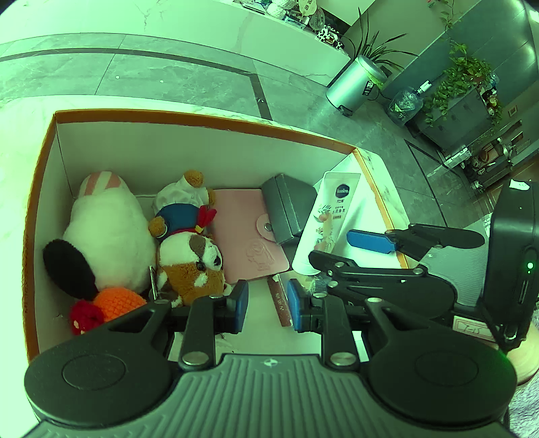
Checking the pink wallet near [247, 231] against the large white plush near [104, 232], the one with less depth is the large white plush.
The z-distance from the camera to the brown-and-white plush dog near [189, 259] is 6.9 inches.
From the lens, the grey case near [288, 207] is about 10.3 inches away.
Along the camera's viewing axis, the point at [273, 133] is 8.2 inches out.
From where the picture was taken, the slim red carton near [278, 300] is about 9.9 inches away.
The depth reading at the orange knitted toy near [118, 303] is 4.7 inches.
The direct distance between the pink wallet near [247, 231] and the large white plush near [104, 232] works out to 5.9 inches.
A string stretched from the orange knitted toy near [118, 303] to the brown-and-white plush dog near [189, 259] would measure 2.6 inches.
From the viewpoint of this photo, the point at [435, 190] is 77.0 inches away.
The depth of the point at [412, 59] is 64.6 inches.
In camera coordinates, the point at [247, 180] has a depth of 10.6 inches.
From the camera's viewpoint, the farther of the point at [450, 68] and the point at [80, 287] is the point at [450, 68].
